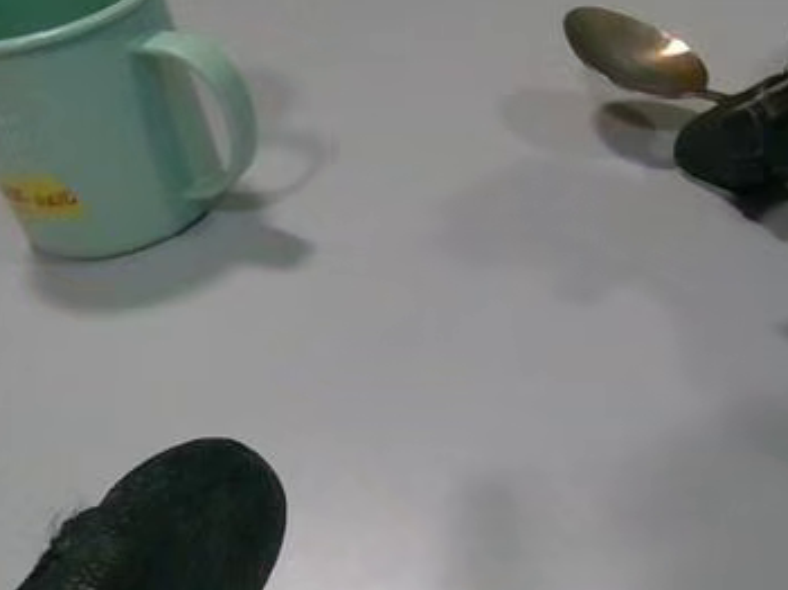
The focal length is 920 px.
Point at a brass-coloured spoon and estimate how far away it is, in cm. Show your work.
Position in the image: (640, 52)
Opposite edges: (563, 25), (708, 87)
Size in pixels = sqrt((708 - 563)^2 + (87 - 25)^2) = 158 px
Actual size: about 5.9 cm
Depth = focal length * actual size / size in pixels = 920 * 5.9 / 158 = 34.4 cm
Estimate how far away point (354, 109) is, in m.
0.374
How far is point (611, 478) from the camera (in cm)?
23.0
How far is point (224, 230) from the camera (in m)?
0.322
